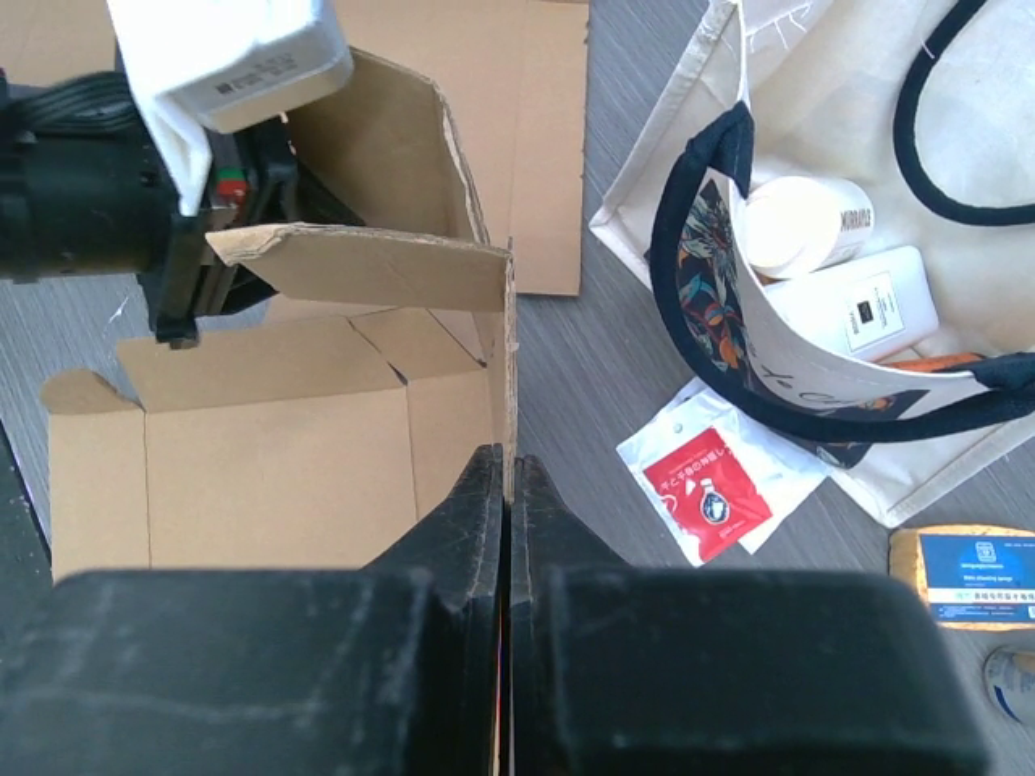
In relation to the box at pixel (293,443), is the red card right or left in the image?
right
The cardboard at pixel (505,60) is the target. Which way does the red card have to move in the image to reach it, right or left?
left
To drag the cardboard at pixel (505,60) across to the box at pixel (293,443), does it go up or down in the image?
down
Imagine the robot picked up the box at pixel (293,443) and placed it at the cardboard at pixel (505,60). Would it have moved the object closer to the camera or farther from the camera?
farther
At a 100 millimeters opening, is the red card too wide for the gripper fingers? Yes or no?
no
